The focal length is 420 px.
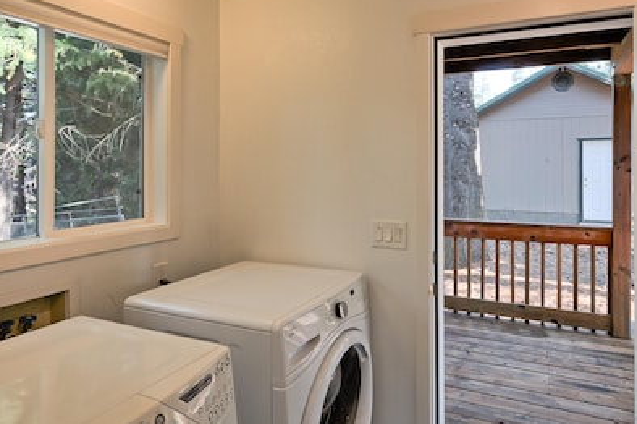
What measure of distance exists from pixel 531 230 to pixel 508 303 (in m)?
0.71

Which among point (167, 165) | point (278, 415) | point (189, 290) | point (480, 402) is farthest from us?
point (480, 402)

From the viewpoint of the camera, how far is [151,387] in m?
1.04

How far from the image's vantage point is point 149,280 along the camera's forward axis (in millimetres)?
2017

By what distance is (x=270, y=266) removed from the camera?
211cm

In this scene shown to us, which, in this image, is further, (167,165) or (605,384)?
(605,384)

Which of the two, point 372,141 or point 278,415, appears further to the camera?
point 372,141

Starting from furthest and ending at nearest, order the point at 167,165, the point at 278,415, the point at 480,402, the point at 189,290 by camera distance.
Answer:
the point at 480,402
the point at 167,165
the point at 189,290
the point at 278,415

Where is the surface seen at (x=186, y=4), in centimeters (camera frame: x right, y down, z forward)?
(-63, -103, 204)

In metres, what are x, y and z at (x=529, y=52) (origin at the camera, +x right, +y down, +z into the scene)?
(1.54, -1.16, 2.73)

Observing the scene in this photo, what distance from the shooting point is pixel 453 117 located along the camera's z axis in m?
5.78

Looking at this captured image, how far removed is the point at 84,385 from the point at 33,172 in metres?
0.97

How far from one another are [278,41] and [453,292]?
2926 millimetres

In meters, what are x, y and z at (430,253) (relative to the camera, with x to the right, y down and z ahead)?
(0.50, 0.17, 1.78)

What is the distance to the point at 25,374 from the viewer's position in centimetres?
116

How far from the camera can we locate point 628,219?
2997 millimetres

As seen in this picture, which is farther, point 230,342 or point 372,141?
point 372,141

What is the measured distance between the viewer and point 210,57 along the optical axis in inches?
86.9

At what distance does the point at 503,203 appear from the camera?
6.14m

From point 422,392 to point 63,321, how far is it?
4.56 ft

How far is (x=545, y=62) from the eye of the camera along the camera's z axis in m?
2.96

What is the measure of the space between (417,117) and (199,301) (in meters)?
1.11

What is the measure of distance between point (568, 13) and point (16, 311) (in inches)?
87.1
